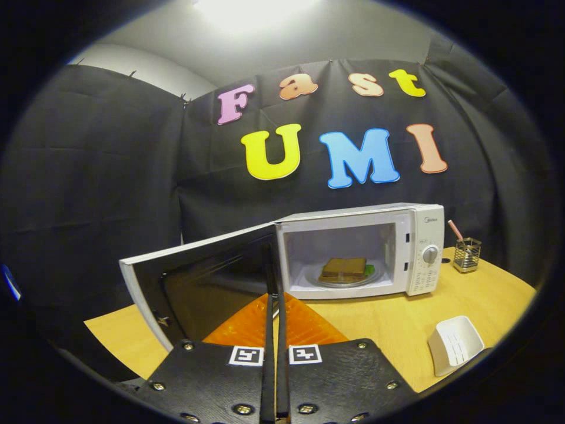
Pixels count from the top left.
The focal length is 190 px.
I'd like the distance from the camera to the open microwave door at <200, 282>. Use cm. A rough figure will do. About 21 cm.
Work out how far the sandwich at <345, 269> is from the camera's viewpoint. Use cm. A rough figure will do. About 46 cm.
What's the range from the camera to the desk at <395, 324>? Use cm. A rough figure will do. About 27 cm.
